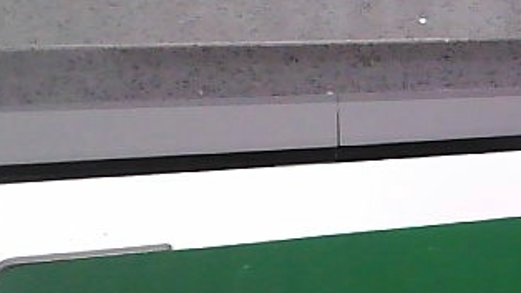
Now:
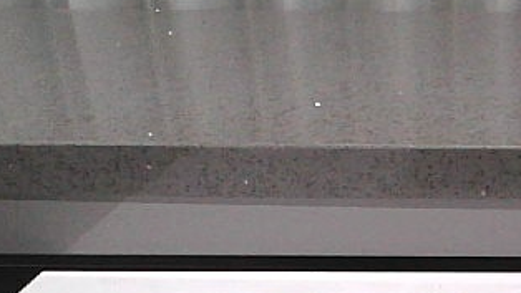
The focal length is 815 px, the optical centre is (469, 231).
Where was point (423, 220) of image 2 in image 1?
[139, 122]
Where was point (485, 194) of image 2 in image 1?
[204, 93]
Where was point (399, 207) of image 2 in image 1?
[108, 110]
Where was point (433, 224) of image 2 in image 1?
[151, 125]
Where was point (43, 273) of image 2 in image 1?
out of view
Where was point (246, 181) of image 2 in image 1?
out of view
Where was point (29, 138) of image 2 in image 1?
out of view
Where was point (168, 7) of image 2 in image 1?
out of view
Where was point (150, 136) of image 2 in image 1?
out of view
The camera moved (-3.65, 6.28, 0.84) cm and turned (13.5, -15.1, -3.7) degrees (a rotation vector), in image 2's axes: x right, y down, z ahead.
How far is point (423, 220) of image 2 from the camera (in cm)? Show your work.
In image 1: (139, 122)
Lens distortion: small
Corrected for the turn = (139, 122) rotated by (-13.5, 15.1, 3.7) degrees = (373, 304)
Shift in y = 304 - 220 = 84 px
Pixels from centre = 304 - 231 = 73 px
Depth = (focal length · move down - pixels from centre · move ahead) / shift = (815 · 6.28 - 73 · 0.84) / 84 = (5118.2 - 61.32) / 84 = 5056.88 / 84 = 60.2 cm
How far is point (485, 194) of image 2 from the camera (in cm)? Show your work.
In image 1: (204, 93)
Lens distortion: small
Corrected for the turn = (204, 93) rotated by (-13.5, 15.1, 3.7) degrees = (433, 280)
Shift in y = 280 - 194 = 86 px
Pixels from centre = 280 - 231 = 49 px
Depth = (focal length · move down - pixels from centre · move ahead) / shift = (815 · 6.28 - 49 · 0.84) / 86 = (5118.2 - 41.16) / 86 = 5077.04 / 86 = 59.0 cm
